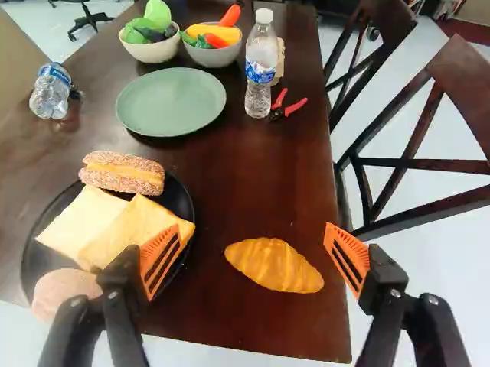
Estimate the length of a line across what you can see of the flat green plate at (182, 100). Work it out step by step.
Real size ~ 25.2 cm
Edge pixels: (115, 111), (226, 94)
Apparent size = sqrt((226 - 115)**2 + (111 - 94)**2) = 112 px
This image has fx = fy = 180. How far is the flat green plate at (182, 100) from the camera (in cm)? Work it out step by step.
Depth = focal length * real size / apparent size = 180 * 25.2 / 112 = 40.5 cm
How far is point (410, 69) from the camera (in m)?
1.87
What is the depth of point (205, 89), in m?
0.47
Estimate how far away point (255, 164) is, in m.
0.37
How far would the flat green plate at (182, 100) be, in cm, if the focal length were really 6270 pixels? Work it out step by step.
Depth = focal length * real size / apparent size = 6270 * 25.2 / 112 = 1410.8 cm
